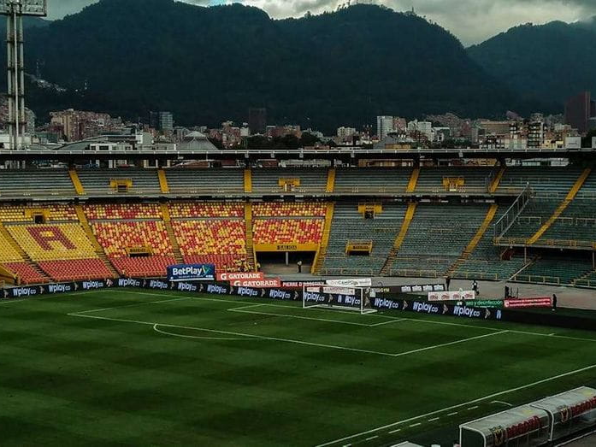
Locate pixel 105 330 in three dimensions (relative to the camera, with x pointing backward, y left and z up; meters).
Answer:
(-52.07, 10.73, -5.98)

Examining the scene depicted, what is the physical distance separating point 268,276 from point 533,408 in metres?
51.4

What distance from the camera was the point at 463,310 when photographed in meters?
55.5

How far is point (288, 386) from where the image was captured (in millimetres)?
37608

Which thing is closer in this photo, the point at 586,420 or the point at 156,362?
the point at 586,420

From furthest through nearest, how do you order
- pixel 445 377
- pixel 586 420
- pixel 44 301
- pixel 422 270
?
pixel 422 270, pixel 44 301, pixel 445 377, pixel 586 420

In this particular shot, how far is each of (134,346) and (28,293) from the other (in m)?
23.8

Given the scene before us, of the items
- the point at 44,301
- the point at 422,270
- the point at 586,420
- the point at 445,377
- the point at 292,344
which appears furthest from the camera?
the point at 422,270

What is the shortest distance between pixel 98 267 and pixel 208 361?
37529 millimetres

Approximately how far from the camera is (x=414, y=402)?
34811 mm

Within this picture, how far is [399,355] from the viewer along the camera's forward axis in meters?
43.7

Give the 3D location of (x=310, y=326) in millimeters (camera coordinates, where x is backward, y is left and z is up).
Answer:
(-52725, -740, -5929)

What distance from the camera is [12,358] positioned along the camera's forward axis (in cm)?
4436

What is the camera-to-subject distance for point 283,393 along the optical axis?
120ft

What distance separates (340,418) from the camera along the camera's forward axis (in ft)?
108

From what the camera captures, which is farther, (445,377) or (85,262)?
(85,262)

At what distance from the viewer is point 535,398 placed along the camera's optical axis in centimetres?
3508

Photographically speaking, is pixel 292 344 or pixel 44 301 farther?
pixel 44 301

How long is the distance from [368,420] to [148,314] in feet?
92.6

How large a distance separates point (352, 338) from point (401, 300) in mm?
10738

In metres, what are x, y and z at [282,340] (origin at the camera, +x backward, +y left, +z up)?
(-48.21, 0.80, -6.13)

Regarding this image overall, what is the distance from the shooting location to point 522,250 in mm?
77942

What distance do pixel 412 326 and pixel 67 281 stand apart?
33.1m
